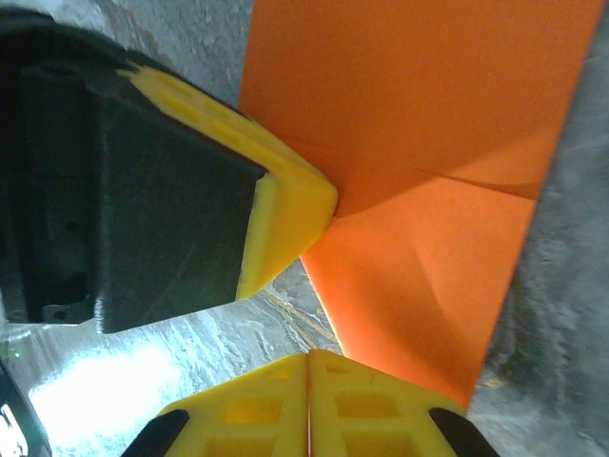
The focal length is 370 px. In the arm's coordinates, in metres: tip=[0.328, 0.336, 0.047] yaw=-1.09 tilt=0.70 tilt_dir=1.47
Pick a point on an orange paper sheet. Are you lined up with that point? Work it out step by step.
Orange paper sheet: at (428, 107)
Going straight down, the gripper lands at: (360, 335)
Offset right in the image ≈ 0.021 m
Offset up in the image ≈ 0.066 m
Image right, in the arm's axes = (cos(yaw), sin(yaw)) = (cos(-1.09), sin(-1.09)) = (0.462, -0.887)
Image up, in the arm's axes = (-sin(yaw), cos(yaw)) = (0.887, 0.462)
Move = offset right · image right + offset up · image up = 0.021 · (0.462, -0.887) + 0.066 · (0.887, 0.462) = (0.068, 0.012) m
New position = tip + move = (0.328, 0.336) + (0.068, 0.012) = (0.396, 0.348) m
Distance to move = √(0.068² + 0.012²) = 0.069 m
Lined up (within 0.02 m)? 0.069 ≥ 0.02, so no
